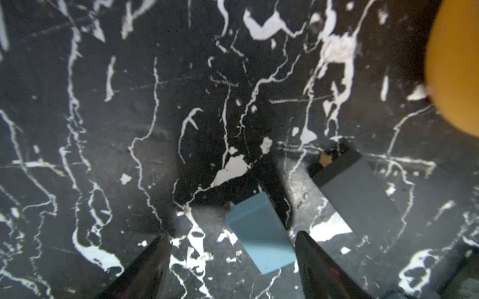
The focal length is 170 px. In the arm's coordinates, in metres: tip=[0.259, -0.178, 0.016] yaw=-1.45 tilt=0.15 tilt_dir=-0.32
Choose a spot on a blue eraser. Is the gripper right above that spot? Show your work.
Blue eraser: pixel (253, 220)
Where the gripper would land: (233, 231)
Offset right in the image ≈ 0.009 m
Offset up in the image ≈ 0.016 m
Image right, in the arm's axes = (cos(yaw), sin(yaw)) = (cos(-1.45), sin(-1.45)) = (0.121, -0.993)
Image up, in the arm's axes = (-sin(yaw), cos(yaw)) = (0.993, 0.121)
Move = offset right × image right + offset up × image up = 0.009 × (0.121, -0.993) + 0.016 × (0.993, 0.121) = (0.017, -0.007) m
Target = tip + move = (0.259, -0.178) + (0.017, -0.007) = (0.276, -0.185) m
Distance to move = √(0.017² + (-0.007)²) = 0.018 m
Lined up (within 0.02 m)? 0.018 < 0.02, so yes
